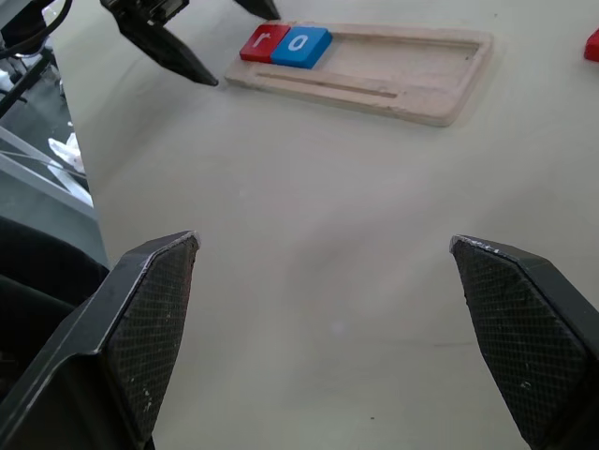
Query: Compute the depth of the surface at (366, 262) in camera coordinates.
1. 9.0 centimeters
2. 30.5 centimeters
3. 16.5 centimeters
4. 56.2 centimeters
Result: 3
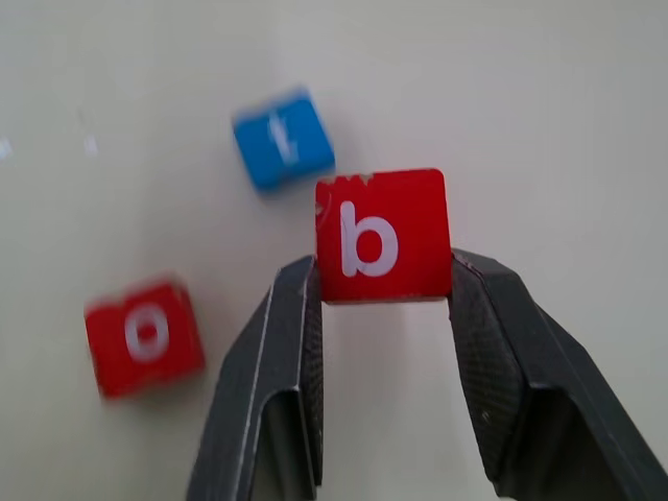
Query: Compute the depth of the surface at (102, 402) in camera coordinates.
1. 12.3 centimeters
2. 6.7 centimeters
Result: 1
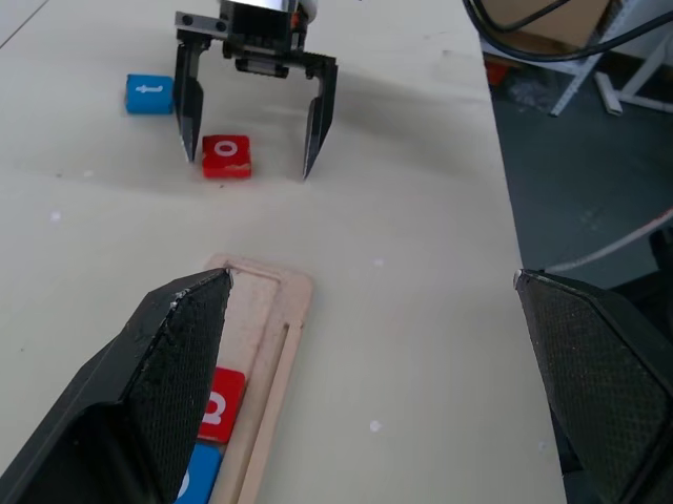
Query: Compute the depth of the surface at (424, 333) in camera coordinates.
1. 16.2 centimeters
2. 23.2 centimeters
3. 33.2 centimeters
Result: 2
